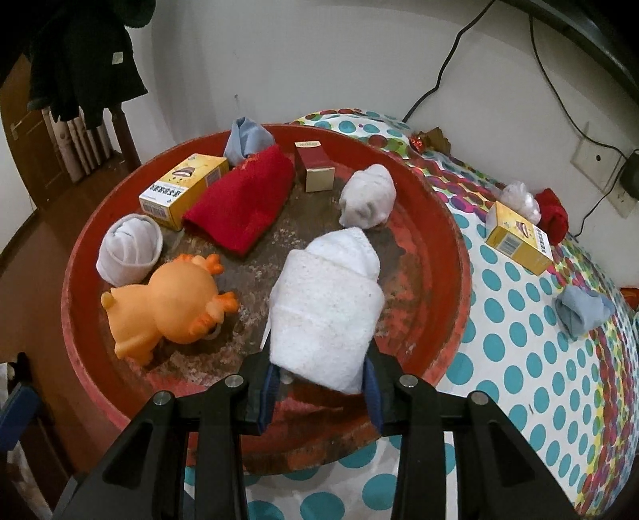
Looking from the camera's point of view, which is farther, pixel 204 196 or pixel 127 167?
pixel 127 167

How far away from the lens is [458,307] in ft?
0.413

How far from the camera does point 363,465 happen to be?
10.4 centimetres

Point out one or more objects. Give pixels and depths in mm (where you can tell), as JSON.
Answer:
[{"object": "red sock", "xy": [553, 216]}, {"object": "white ball", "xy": [519, 200], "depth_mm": 235}, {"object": "blue-grey sock", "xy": [583, 308]}, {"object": "yellow box", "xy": [184, 188], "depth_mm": 186}, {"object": "round red tray", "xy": [451, 256], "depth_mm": 160}, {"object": "small red box", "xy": [316, 166], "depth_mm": 218}]

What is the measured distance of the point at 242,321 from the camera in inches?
5.98

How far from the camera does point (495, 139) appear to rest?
0.908ft

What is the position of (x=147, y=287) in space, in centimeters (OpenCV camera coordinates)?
(-9.8, 0.9, 11.6)

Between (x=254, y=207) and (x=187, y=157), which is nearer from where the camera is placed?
(x=254, y=207)

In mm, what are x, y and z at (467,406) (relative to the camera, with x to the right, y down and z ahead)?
(49, 44, 61)

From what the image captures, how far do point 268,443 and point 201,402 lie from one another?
0.200ft

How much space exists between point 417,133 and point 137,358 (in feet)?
1.495

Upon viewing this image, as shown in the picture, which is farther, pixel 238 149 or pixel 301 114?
pixel 301 114

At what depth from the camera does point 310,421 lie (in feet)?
0.383

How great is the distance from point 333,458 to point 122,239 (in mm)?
180

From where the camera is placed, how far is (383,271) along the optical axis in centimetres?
18.5

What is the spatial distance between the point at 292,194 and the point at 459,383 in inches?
8.56

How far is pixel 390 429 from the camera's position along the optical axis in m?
0.064

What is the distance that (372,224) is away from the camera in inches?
7.75
